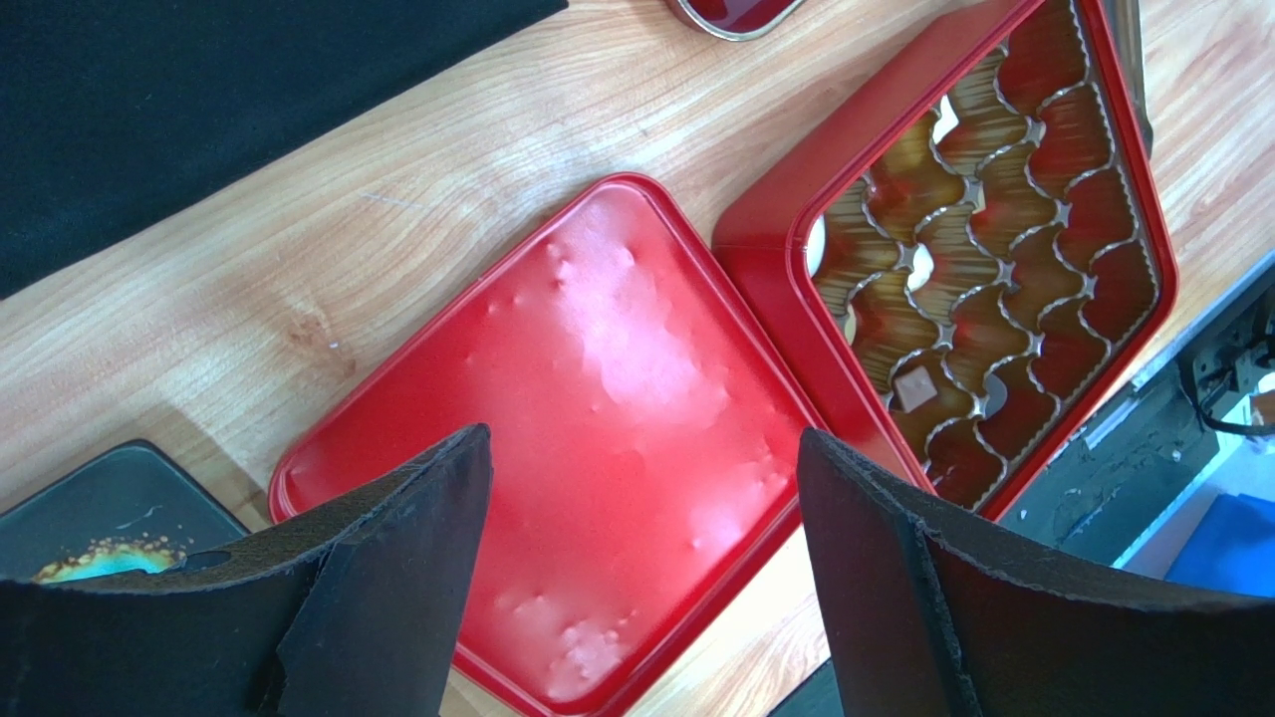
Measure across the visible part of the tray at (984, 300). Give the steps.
Actual span ~ 19.2 cm
Edge pixels: (816, 405), (1135, 115)
Span in the image = sqrt((1135 - 816)**2 + (405 - 115)**2) = 431 px
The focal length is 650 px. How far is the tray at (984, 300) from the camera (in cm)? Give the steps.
Distance from the camera = focal length * actual span / span in the image = 650 * 19.2 / 431 = 29.0 cm
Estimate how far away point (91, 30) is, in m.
0.175
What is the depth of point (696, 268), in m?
0.274
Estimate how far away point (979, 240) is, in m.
0.296
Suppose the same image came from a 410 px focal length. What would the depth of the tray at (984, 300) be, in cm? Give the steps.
Distance from the camera = focal length * actual span / span in the image = 410 * 19.2 / 431 = 18.3 cm
